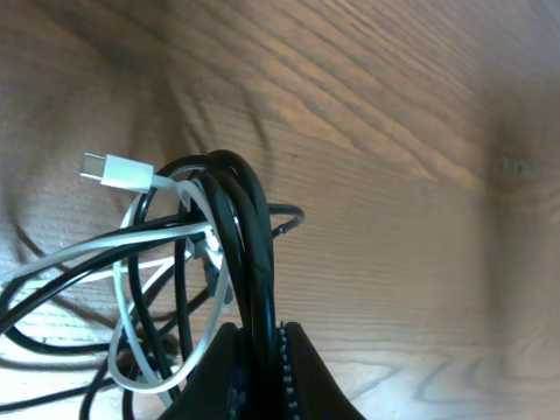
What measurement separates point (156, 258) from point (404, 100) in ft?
0.721

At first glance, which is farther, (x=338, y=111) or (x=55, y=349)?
(x=338, y=111)

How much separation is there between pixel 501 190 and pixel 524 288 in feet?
0.535

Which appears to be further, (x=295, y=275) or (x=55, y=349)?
(x=295, y=275)

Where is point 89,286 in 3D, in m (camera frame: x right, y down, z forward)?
(-0.100, 0.040, 0.194)

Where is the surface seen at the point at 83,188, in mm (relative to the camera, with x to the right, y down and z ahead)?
(-98, -11, 184)

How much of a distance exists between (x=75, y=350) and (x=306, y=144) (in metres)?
0.184

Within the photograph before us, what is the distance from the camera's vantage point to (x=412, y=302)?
359mm

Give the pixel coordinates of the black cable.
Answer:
(254, 233)

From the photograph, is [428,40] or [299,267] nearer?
[299,267]

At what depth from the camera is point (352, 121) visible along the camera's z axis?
0.902 ft

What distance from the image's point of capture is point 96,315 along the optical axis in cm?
19.9

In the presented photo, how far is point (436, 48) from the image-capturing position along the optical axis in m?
0.310

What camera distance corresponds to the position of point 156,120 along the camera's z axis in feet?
0.649

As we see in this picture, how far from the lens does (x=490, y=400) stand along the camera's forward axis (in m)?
0.502

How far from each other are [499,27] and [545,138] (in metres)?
0.161

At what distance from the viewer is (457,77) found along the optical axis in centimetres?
33.2

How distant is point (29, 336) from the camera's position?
182mm
